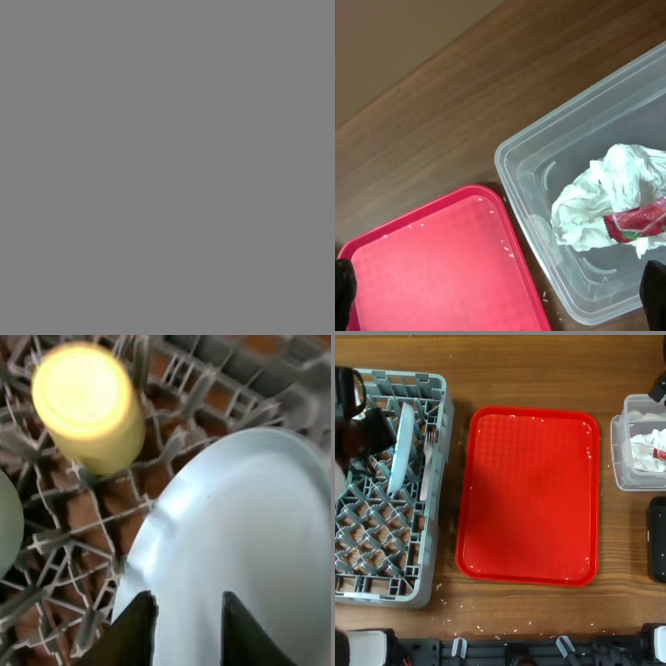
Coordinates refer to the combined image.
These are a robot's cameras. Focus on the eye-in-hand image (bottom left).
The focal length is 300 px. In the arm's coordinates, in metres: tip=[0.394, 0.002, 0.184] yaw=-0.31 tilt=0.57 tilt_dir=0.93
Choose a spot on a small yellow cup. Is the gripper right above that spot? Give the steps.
Small yellow cup: pixel (86, 403)
Where the gripper would land: (148, 556)
Error right in the picture ≈ -0.043 m
Error up in the picture ≈ 0.094 m
Picture right, in the arm's axes = (cos(yaw), sin(yaw)) = (cos(-0.31), sin(-0.31)) = (0.952, -0.305)
Picture up, in the arm's axes = (-sin(yaw), cos(yaw)) = (0.305, 0.952)
Move = error right · picture right + error up · picture up = -0.043 · (0.952, -0.305) + 0.094 · (0.305, 0.952) = (-0.012, 0.103) m
Goal = tip + move = (0.394, 0.002) + (-0.012, 0.103) = (0.382, 0.105) m
Distance to move = √((-0.012)² + 0.103²) = 0.104 m
Lined up (within 0.02 m)? 0.104 ≥ 0.02, so no
